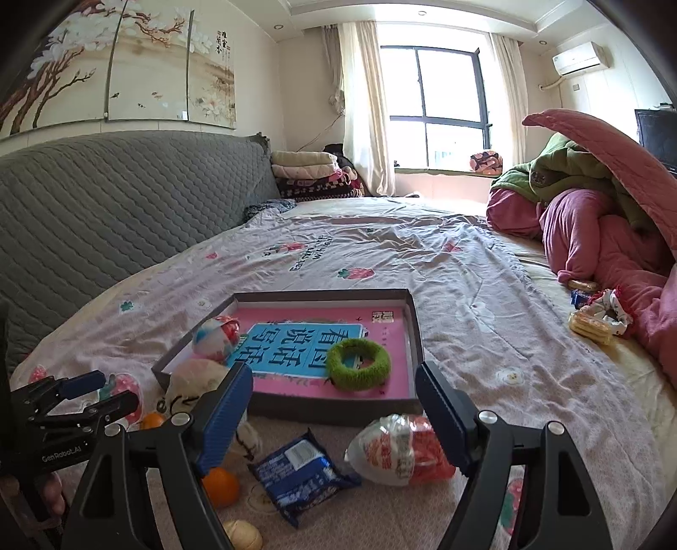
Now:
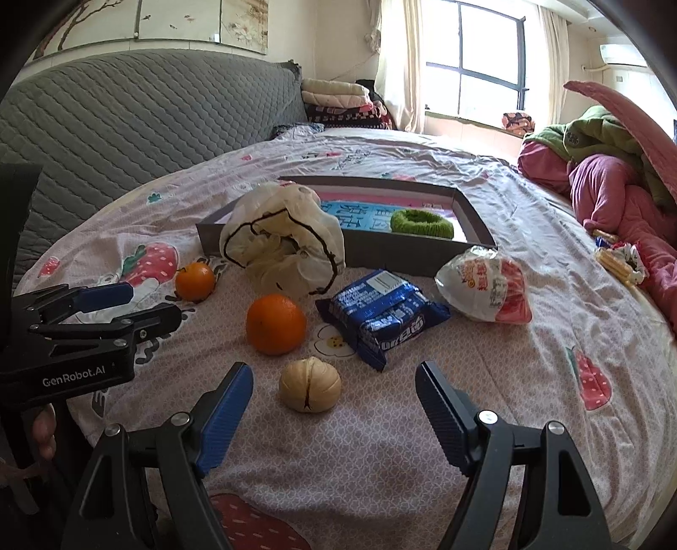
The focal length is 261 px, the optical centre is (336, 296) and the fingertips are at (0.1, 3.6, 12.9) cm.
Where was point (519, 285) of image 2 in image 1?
[432, 455]
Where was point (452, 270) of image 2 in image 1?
[359, 447]
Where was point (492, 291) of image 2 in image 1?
[397, 469]
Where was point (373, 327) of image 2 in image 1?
[282, 503]
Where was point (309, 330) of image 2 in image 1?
[245, 486]
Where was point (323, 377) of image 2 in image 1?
[241, 541]
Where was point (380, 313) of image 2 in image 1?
[291, 488]
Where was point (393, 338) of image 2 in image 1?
[306, 504]
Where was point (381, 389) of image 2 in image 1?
[295, 543]
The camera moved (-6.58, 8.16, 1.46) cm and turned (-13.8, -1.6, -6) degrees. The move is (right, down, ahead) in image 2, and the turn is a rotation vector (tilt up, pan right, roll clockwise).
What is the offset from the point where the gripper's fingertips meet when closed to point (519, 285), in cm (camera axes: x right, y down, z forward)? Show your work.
In image 1: (432, 455)
Lens distortion: too large to triangulate
Depth ≈ 14.4 cm
Right of the camera ≈ 12.4 cm
Down from the camera ≈ -0.7 cm
Offset = (right, down, depth) - fingertips = (12.4, -0.7, 14.4) - (0.1, 3.6, 12.9) = (12.3, -4.3, 1.5) cm
If I closed now, would that point be between the fingertips? no
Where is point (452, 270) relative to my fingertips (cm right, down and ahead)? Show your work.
In image 1: (359, 447)
Lens distortion: too large to triangulate
Depth ≈ 16.1 cm
Right of the camera ≈ 7.7 cm
Down from the camera ≈ -1.7 cm
Offset = (right, down, depth) - fingertips = (7.7, -1.7, 16.1) - (0.1, 3.6, 12.9) = (7.6, -5.3, 3.2) cm
If I closed now, would that point be between the fingertips? no
